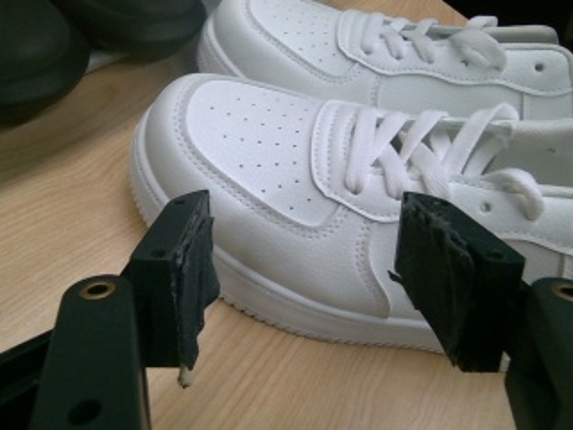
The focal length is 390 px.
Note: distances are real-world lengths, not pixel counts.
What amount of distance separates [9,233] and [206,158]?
92 mm

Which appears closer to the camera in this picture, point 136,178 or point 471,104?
point 136,178

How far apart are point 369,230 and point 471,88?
0.103 m

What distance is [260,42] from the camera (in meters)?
0.207

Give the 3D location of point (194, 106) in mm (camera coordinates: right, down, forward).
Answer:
(-38, -44, 157)

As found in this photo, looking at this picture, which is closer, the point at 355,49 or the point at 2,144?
the point at 2,144

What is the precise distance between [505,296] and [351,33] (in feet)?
0.606

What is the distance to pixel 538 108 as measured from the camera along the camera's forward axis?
0.194m

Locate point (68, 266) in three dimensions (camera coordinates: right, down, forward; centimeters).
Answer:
(-9.3, 2.2, 16.1)

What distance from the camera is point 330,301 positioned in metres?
0.161

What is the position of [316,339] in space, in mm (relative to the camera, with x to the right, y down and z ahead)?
(14, 59, 186)

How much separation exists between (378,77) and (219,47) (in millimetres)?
89

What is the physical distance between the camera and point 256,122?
0.161 m

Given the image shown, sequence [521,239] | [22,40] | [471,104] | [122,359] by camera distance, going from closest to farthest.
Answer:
[122,359] < [521,239] < [22,40] < [471,104]

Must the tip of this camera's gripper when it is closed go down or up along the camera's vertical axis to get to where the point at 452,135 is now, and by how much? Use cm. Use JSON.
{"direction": "up", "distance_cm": 3.5}

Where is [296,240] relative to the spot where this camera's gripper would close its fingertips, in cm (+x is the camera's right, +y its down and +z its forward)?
(-0.1, 0.8, 3.9)

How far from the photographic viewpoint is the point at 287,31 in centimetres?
21.0

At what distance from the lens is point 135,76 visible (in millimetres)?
232

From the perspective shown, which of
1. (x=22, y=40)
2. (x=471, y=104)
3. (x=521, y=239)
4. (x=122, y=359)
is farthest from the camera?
(x=471, y=104)

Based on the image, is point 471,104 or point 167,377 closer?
point 167,377

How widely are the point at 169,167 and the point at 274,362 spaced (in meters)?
0.096

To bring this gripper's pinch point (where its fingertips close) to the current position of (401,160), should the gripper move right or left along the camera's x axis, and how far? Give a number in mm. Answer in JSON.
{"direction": "right", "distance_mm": 41}

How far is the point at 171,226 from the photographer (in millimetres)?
85

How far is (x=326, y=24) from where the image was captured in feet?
0.708

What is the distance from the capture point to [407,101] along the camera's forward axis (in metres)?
0.202

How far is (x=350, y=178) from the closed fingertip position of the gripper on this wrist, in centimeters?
4.6
